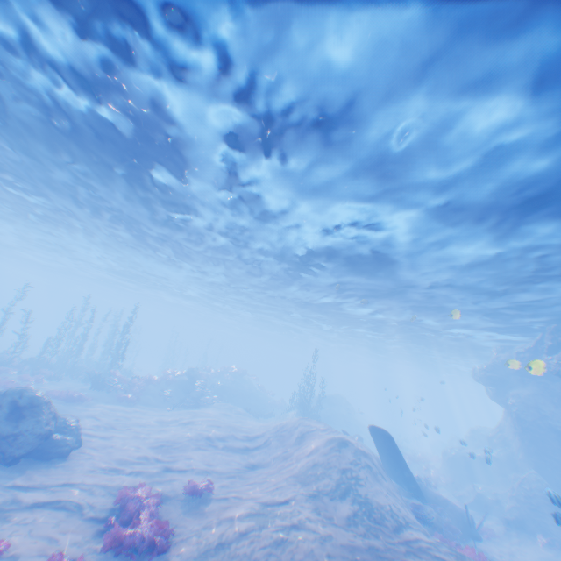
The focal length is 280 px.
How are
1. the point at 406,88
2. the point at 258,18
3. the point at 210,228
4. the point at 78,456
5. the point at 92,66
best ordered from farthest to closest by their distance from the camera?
the point at 210,228, the point at 78,456, the point at 92,66, the point at 406,88, the point at 258,18

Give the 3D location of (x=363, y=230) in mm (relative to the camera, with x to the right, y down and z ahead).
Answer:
(3959, -2409, 13406)

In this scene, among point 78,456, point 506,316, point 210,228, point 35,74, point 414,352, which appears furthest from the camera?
point 414,352

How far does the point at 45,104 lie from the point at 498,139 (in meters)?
15.4

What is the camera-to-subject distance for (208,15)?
649cm

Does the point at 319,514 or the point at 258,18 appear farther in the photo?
the point at 319,514

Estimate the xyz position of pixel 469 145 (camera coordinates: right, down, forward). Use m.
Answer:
(5.36, -3.82, 7.95)

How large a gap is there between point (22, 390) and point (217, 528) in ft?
32.9

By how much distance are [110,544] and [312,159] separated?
42.2ft

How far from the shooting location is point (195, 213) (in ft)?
52.9

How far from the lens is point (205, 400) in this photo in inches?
1071

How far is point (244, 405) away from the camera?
116ft

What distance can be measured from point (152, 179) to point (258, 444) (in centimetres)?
1598

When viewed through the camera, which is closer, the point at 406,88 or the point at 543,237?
the point at 406,88

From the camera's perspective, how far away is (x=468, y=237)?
1190 cm

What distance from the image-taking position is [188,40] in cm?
714

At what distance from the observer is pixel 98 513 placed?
8836mm

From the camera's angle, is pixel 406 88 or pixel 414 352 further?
pixel 414 352

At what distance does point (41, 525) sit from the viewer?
7.73 metres

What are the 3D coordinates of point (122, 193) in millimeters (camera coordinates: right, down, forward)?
(-9025, -4975, 16000)

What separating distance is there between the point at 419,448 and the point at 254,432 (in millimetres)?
38554

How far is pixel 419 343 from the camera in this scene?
1325 inches

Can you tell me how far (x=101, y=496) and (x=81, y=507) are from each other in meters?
0.83
